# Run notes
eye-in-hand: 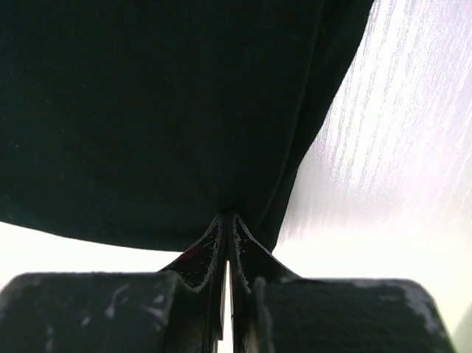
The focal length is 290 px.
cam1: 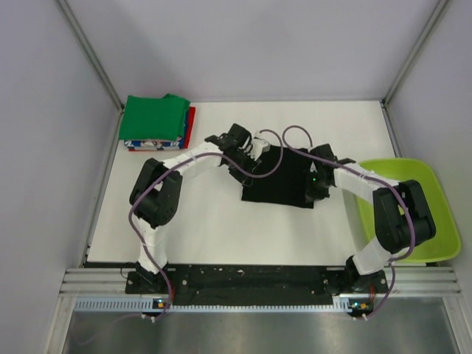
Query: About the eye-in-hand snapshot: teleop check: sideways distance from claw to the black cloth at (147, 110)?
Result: left by 33 millimetres
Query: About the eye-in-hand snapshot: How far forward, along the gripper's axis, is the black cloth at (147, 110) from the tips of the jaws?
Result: about 19 millimetres
